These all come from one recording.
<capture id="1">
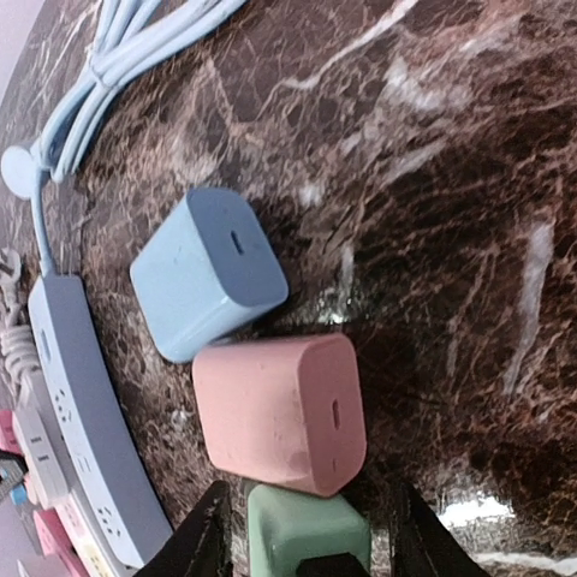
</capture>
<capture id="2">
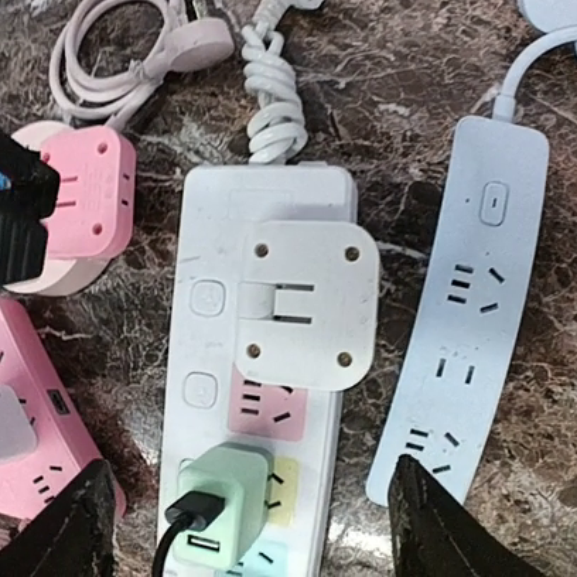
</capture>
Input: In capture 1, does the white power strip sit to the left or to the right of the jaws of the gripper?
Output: left
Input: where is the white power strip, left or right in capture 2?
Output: right
